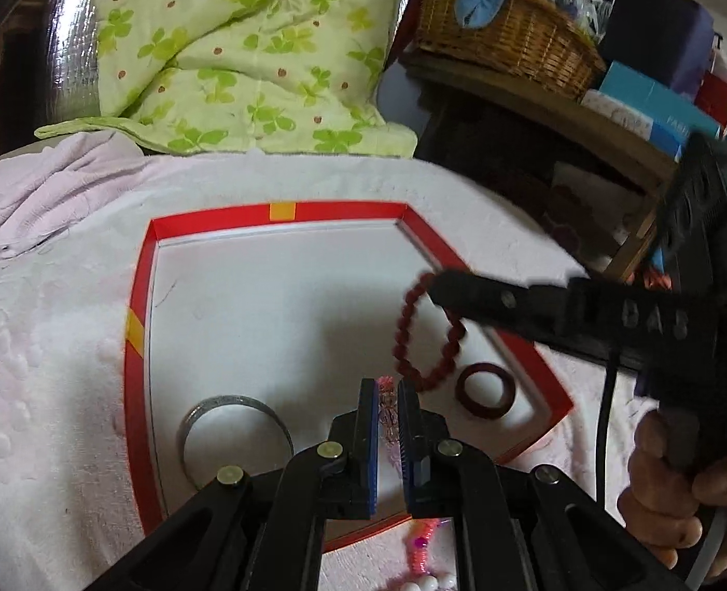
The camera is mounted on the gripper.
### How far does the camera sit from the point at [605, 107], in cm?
Somewhere near 44.5 cm.

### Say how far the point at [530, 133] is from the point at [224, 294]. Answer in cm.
They're about 95.6 cm apart.

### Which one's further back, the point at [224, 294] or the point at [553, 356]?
I think the point at [553, 356].

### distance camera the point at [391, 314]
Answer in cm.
Somewhere near 24.5 cm.

